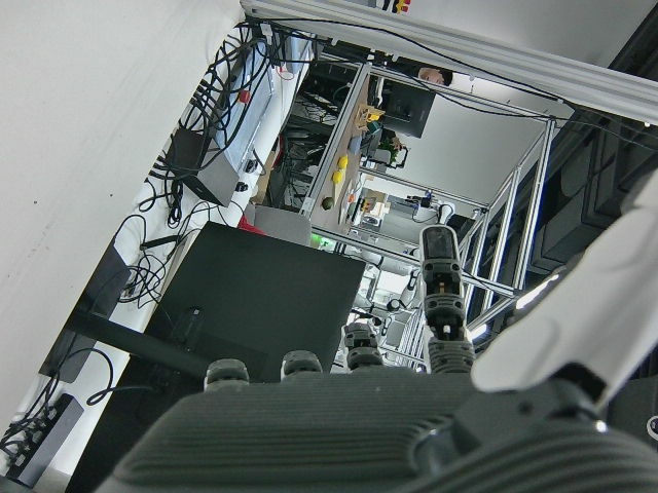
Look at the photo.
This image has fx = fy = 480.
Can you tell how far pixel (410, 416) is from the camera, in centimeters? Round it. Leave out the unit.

10

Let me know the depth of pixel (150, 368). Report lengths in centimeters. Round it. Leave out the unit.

77

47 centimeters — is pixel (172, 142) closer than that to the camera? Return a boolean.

false

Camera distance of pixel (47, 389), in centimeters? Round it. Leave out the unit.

75

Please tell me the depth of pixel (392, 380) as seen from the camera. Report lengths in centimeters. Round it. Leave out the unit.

11

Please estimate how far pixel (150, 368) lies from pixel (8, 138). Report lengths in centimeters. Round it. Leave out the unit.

44

